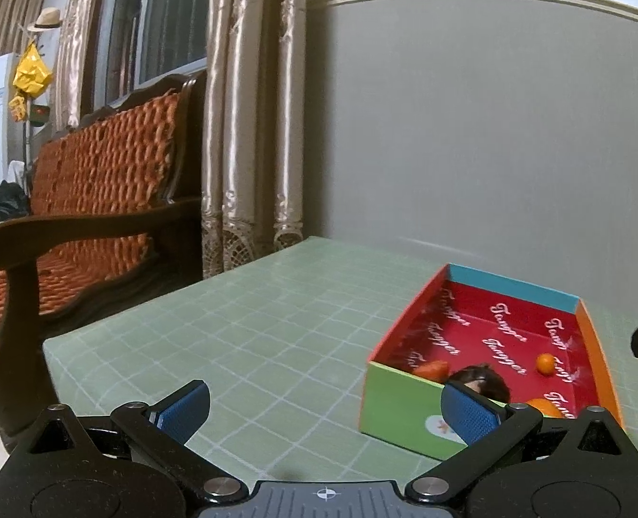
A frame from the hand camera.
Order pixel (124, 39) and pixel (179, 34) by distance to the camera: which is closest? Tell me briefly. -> Pixel (179, 34), I think.
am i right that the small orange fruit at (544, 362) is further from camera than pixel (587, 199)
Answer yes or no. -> no
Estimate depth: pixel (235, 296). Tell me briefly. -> About 430mm.
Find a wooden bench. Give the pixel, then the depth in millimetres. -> (89, 198), 1013mm
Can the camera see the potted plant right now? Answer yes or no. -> no
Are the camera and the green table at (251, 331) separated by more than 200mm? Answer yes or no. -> yes
